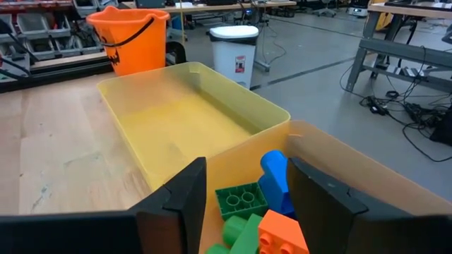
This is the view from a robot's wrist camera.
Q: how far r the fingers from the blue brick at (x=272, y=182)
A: 11.5cm
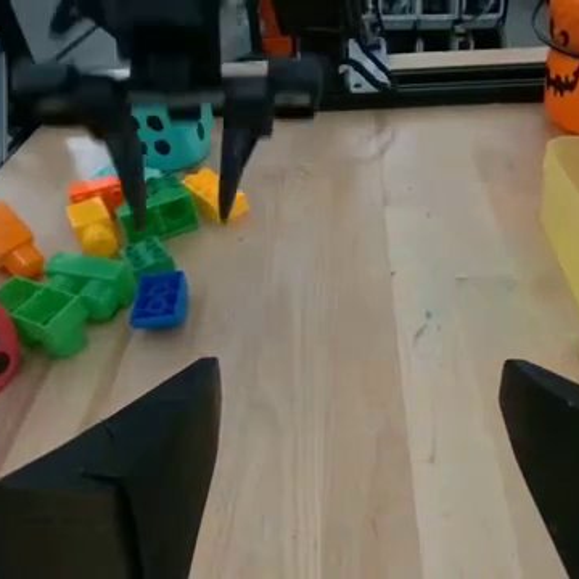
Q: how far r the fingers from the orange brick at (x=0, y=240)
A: 37.9cm
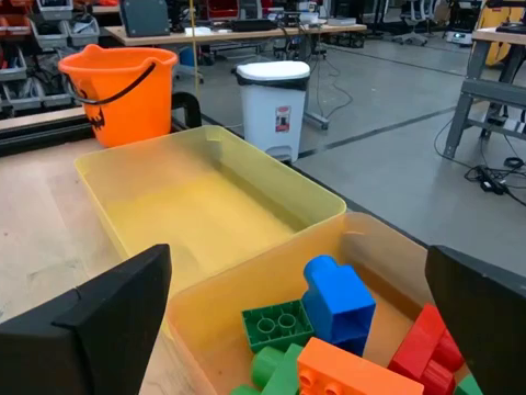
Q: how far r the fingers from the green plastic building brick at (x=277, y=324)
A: 18.4cm
